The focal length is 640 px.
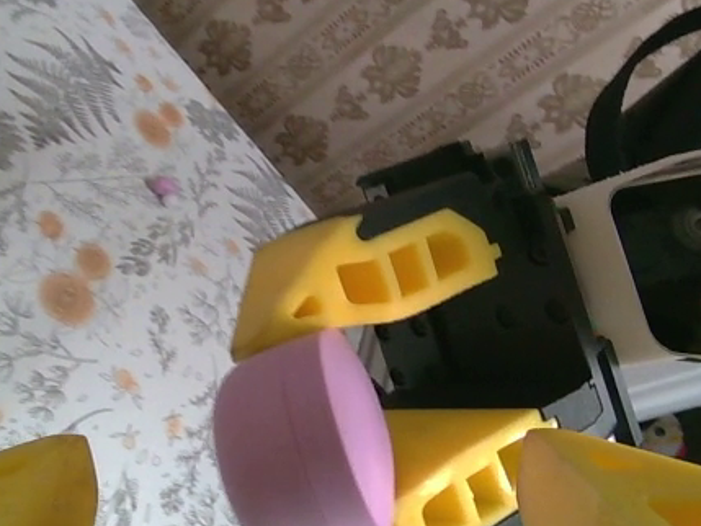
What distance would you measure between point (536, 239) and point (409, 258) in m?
0.042

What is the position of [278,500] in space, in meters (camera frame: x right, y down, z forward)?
(-0.012, 0.040, 0.108)

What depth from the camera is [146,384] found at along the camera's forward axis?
0.431m

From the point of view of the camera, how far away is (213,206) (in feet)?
1.939

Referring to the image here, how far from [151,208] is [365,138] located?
1.021 feet

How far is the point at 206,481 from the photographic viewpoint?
0.436m

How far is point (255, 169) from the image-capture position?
68.4cm

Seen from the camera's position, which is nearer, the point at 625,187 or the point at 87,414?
the point at 625,187

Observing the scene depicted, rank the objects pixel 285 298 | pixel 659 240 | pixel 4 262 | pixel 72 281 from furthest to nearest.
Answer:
pixel 72 281 > pixel 4 262 > pixel 659 240 > pixel 285 298

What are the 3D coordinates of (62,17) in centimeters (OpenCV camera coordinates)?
(-25.8, -22.1, 53.8)

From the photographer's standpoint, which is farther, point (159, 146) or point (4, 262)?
point (159, 146)

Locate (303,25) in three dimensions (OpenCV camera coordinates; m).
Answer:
(-0.053, -0.264, 0.691)

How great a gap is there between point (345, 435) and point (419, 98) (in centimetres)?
64.7

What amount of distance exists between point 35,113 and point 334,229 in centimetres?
41.2

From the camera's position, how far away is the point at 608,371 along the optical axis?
0.180m

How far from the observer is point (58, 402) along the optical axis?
0.371m

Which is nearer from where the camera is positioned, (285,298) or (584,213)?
(285,298)

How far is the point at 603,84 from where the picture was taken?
67.7 centimetres

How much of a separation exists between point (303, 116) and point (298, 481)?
676 millimetres

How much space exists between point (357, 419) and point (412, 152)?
0.656 m

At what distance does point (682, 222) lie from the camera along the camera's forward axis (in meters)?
0.146

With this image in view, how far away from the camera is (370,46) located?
2.270ft

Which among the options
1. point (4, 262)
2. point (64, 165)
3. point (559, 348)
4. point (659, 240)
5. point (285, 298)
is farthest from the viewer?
point (64, 165)
